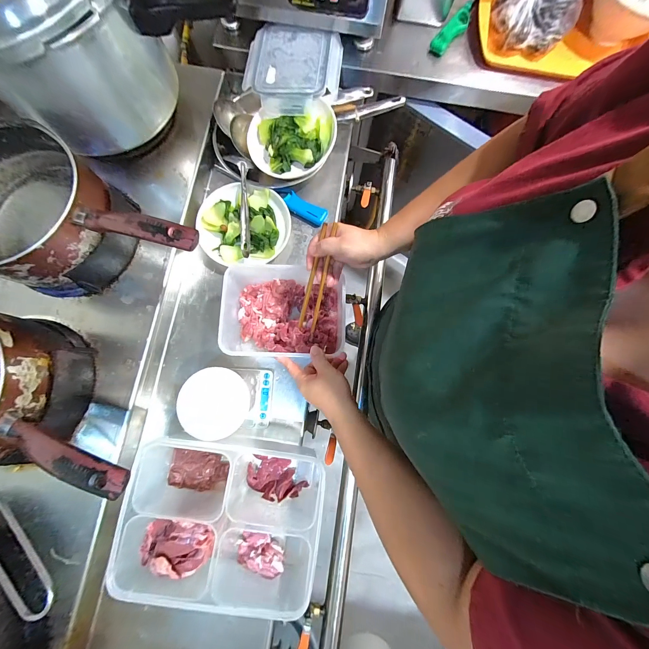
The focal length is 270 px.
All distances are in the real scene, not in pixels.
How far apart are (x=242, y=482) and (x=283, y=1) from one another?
0.93 metres

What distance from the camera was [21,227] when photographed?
0.47 m

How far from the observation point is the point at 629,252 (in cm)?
15.8

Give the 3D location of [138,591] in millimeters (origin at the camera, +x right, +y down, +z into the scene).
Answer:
(-260, 373, 384)

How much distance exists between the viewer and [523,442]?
0.14m

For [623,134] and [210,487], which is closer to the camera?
[623,134]

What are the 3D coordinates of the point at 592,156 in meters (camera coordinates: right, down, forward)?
(0.170, -0.107, 0.174)

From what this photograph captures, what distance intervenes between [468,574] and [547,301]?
22.7 cm

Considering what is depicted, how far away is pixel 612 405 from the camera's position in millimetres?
132

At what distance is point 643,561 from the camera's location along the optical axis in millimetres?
112

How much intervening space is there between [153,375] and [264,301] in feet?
0.84

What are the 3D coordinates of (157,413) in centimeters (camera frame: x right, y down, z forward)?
(-30.7, 16.3, 50.3)

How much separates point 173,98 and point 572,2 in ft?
2.64

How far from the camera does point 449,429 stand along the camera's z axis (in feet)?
0.57

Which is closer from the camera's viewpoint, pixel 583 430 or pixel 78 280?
pixel 583 430

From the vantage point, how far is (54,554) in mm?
418

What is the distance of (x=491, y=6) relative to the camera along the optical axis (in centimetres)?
60.1

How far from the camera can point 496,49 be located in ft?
2.00

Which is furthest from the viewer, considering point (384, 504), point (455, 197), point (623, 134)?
point (384, 504)

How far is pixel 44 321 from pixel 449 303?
63.5cm

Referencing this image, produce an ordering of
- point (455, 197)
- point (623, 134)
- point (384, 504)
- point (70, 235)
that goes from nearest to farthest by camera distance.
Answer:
point (623, 134) < point (455, 197) < point (384, 504) < point (70, 235)

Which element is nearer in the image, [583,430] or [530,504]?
[583,430]

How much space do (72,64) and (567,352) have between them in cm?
66.4
